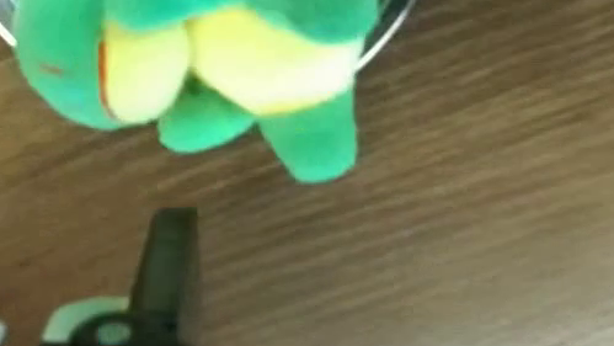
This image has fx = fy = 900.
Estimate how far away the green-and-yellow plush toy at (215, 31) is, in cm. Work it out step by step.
True size: about 5.4 cm
Edges: (17, 1), (360, 53)
Size in pixels = sqrt((360 - 17)^2 + (53 - 1)^2) = 347 px
Distance from the camera = focal length * true size / size in pixels = 900 * 5.4 / 347 = 14.0 cm
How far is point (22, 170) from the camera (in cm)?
19.2
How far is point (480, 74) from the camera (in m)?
0.18
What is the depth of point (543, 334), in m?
0.20
